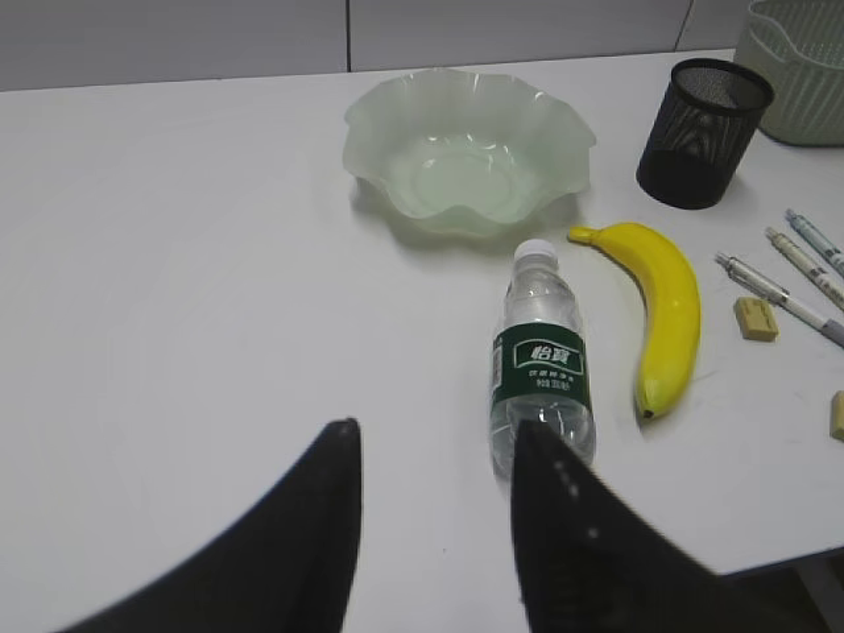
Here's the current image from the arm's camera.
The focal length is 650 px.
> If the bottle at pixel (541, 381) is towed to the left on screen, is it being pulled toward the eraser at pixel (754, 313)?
No
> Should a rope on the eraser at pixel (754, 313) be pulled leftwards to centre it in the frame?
Yes
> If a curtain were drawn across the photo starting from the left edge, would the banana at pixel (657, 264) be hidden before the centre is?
No
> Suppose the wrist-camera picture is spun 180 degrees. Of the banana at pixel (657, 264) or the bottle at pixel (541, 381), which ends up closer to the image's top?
The bottle
